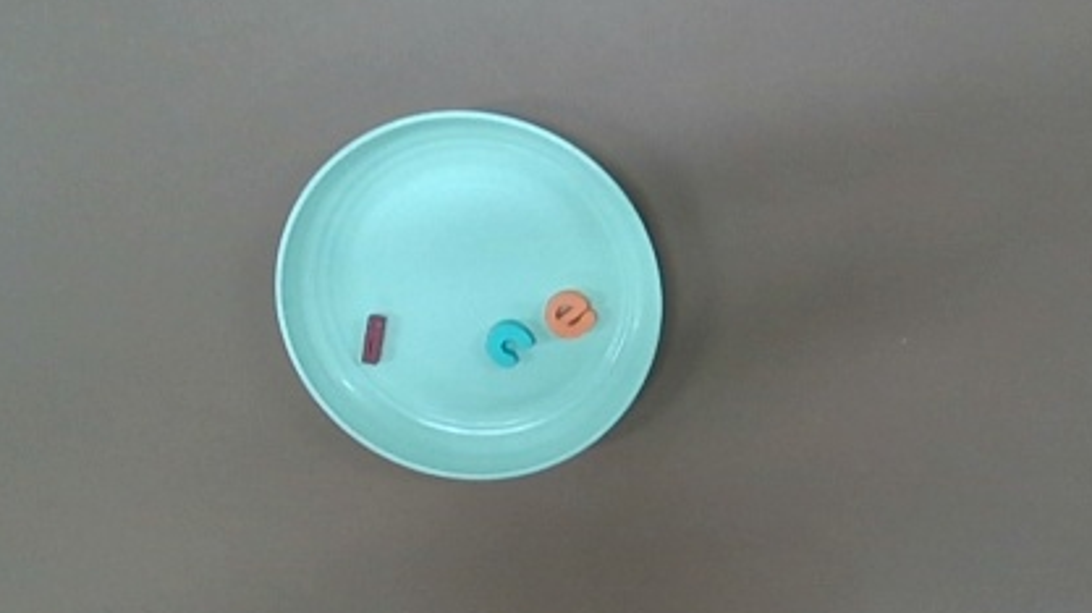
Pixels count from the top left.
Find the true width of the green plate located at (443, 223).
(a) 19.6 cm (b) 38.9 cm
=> (a)
